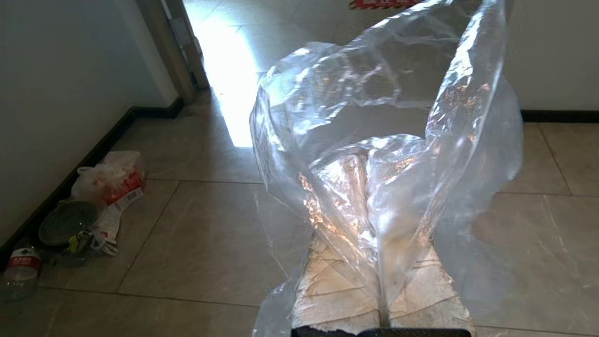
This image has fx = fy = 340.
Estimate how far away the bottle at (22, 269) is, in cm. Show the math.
Actual size ≈ 14.6 cm
Endpoints: (15, 300), (28, 244)
Apparent size = sqrt((28 - 15)^2 + (300 - 244)^2) = 57 px
Depth = focal length * actual size / apparent size = 340 * 14.6 / 57 = 87.1 cm
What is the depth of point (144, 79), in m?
1.305
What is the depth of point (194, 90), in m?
1.506
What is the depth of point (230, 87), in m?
1.560
